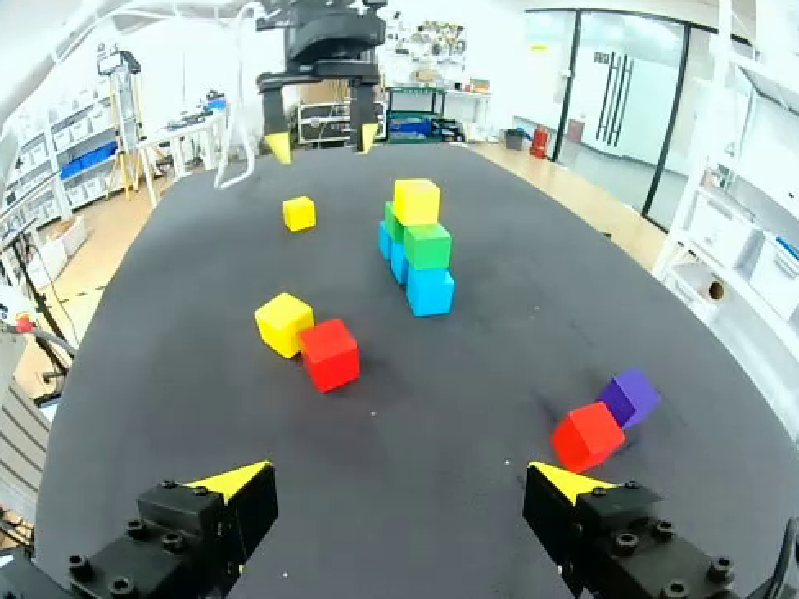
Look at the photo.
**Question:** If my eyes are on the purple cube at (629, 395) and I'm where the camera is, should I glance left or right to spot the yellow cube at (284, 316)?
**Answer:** Left.

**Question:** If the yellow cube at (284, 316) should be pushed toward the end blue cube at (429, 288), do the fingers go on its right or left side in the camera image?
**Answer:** Left.

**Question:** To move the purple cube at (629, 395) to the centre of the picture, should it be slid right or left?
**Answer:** Left.

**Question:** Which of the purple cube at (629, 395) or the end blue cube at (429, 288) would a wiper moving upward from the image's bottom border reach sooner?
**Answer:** The purple cube.

